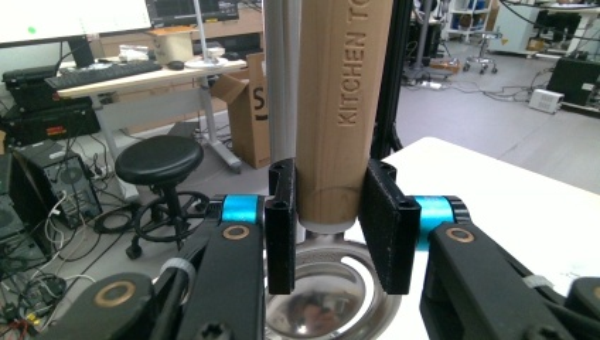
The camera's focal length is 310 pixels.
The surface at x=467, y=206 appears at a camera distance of 0.55 meters.
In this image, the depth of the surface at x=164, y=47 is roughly 1.55 meters.
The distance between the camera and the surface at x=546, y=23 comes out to 4.13 meters.
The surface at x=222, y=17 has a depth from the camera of 1.80 meters.
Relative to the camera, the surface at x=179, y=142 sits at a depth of 1.26 meters.
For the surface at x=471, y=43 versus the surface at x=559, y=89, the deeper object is the surface at x=471, y=43.
